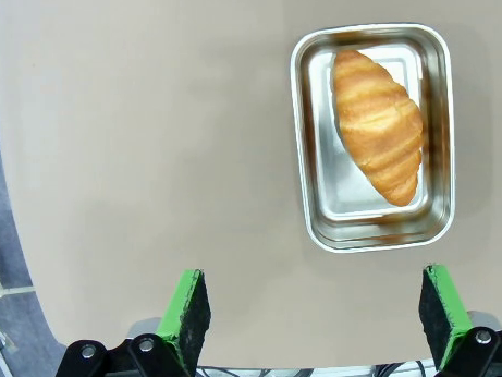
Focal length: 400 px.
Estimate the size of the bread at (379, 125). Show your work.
True size ≈ 12.2 cm
Edge pixels: (334, 62), (416, 177)
Size in pixels = √((416 − 334)² + (177 − 62)²) = 141 px
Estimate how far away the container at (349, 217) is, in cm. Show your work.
True size ≈ 19.5 cm
Edge pixels: (366, 25), (385, 249)
Size in pixels = √((385 − 366)² + (249 − 25)²) = 225 px
Depth = focal length × true size / size in pixels = 400 × 19.5 / 225 = 34.7 cm
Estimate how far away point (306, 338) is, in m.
0.42
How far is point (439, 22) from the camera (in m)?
0.34
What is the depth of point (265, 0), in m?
0.34
